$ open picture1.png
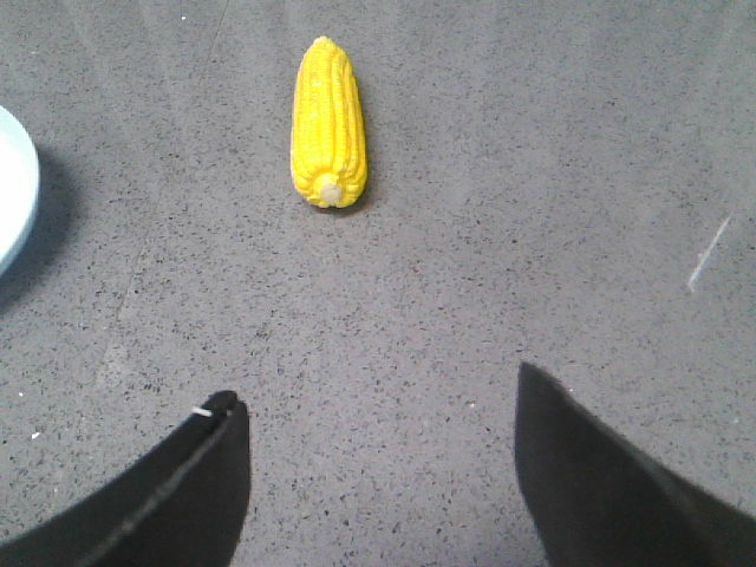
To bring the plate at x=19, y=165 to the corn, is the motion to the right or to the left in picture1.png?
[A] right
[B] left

A

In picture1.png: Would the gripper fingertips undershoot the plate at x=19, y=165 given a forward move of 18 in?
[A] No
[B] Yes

A

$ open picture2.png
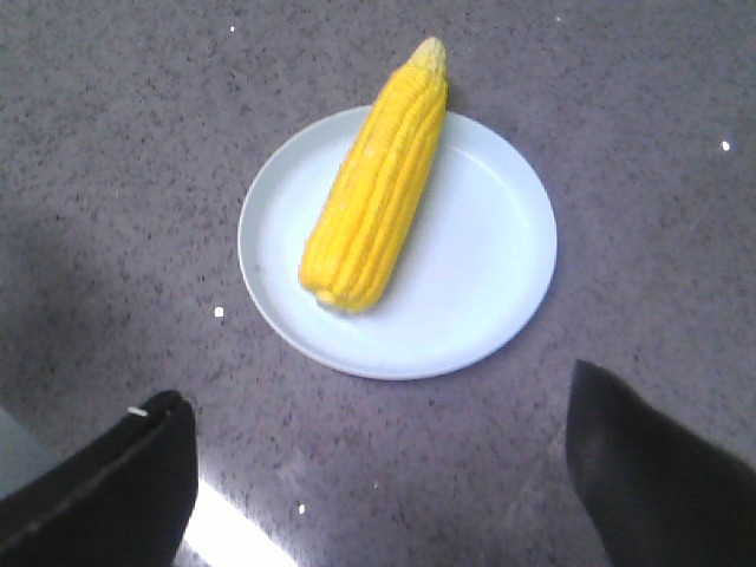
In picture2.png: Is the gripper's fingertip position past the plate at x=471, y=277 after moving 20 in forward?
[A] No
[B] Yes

B

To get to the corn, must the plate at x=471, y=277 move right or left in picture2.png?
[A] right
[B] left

B

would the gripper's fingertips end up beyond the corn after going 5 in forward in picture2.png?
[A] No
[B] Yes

A

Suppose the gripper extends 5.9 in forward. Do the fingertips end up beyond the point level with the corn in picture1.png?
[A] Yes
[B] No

B

